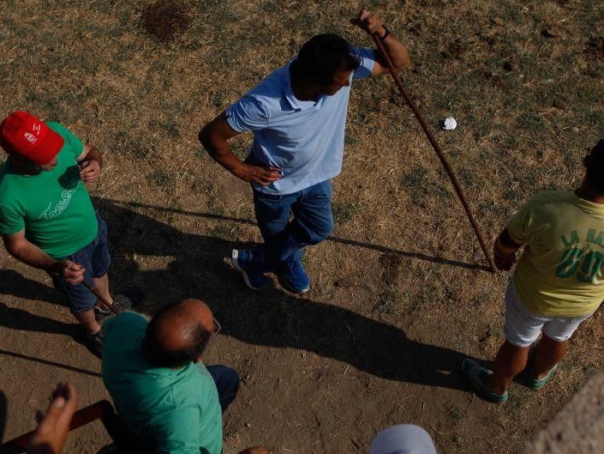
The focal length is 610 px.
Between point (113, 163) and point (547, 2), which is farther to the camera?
point (547, 2)

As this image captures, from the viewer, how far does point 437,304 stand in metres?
5.20

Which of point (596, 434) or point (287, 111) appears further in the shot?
point (287, 111)

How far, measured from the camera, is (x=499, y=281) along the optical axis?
5.31 m

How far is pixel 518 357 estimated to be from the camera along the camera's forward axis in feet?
13.9

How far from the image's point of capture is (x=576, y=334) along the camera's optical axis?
5.02 m

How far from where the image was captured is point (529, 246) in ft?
12.3

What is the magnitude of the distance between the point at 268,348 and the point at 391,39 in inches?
102

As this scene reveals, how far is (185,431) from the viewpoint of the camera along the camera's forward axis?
9.52 feet

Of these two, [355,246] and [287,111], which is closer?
[287,111]

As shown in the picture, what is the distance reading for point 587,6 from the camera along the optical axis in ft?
23.0

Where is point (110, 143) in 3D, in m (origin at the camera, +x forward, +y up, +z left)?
(6.11, 0.84, 1.94)

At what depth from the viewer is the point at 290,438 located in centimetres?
459

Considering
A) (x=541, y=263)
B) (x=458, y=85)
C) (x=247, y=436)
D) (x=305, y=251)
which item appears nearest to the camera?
(x=541, y=263)

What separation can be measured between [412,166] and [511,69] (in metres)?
1.72

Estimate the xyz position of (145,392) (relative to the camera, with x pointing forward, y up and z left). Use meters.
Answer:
(2.90, -0.79, 0.75)

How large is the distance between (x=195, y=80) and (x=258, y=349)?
3.11 meters

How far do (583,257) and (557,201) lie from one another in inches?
13.5

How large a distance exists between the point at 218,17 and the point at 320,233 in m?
3.58

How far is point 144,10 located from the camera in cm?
707

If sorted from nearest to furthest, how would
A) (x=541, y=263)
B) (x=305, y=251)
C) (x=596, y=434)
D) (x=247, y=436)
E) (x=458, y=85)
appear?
(x=596, y=434) < (x=541, y=263) < (x=247, y=436) < (x=305, y=251) < (x=458, y=85)

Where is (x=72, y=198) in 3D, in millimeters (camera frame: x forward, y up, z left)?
(3950, 186, 1508)

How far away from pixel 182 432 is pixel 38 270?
10.2ft
